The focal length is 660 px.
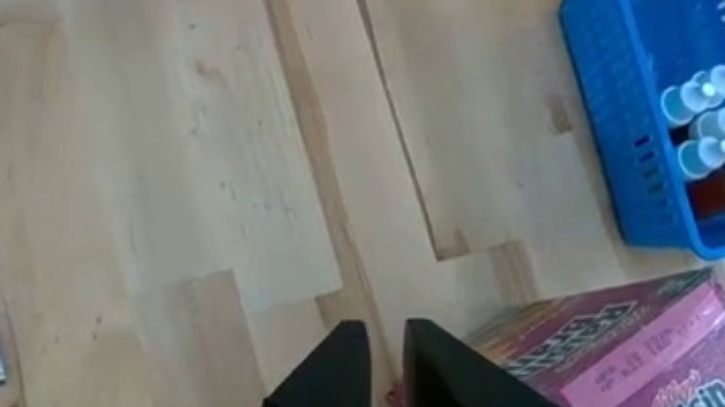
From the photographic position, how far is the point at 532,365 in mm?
198

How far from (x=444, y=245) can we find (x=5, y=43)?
0.671 feet

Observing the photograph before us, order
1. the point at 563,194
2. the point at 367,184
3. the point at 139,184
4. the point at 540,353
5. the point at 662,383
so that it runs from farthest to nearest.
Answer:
the point at 563,194, the point at 367,184, the point at 139,184, the point at 540,353, the point at 662,383

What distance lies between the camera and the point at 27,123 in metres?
0.27

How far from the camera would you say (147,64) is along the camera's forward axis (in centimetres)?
28.4

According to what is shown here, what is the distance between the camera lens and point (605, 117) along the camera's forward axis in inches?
12.34

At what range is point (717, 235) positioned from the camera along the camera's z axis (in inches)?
11.29

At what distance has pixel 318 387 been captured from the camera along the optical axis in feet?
0.26

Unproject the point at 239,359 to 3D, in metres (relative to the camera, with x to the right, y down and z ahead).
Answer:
(-0.050, 0.063, 0.264)

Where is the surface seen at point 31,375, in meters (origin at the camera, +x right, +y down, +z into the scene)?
(-0.126, 0.066, 0.244)

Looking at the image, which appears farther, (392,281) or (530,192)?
(530,192)

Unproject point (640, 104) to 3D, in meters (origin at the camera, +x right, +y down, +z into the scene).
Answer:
(0.115, -0.041, 0.282)

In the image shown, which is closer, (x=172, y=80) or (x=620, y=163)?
(x=172, y=80)

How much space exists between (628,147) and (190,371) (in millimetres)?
211

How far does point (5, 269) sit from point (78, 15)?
0.366ft

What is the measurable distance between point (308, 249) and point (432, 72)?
4.09 inches

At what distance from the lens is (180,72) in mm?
287

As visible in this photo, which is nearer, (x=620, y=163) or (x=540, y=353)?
(x=540, y=353)

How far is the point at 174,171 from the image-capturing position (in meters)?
0.28

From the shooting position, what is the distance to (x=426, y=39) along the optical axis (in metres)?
0.32

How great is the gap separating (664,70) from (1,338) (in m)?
0.33

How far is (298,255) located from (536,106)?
5.42 inches

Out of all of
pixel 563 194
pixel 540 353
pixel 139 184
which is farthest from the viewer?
pixel 563 194
